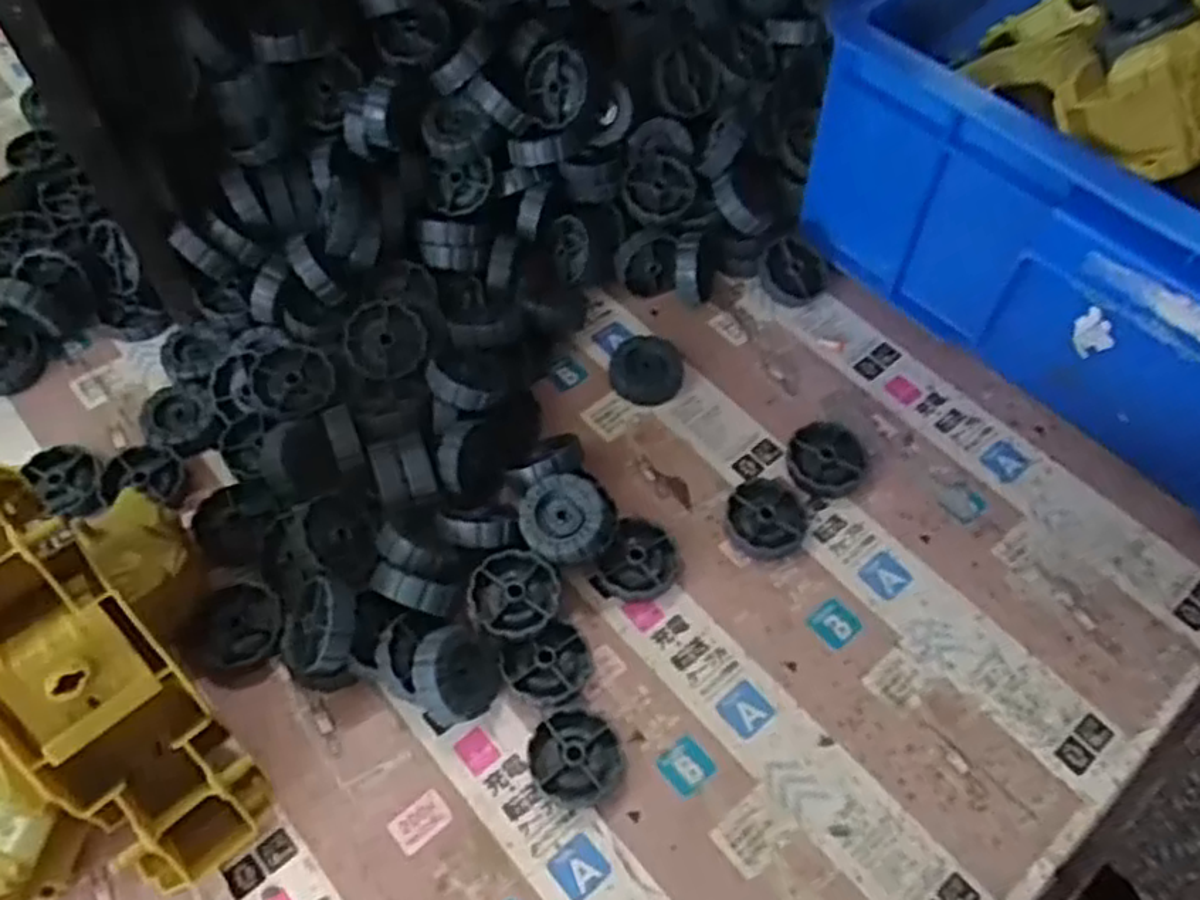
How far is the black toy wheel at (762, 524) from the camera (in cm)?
44.1
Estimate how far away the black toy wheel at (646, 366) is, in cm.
49.1
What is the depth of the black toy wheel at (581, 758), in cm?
37.9
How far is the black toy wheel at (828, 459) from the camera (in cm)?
45.7
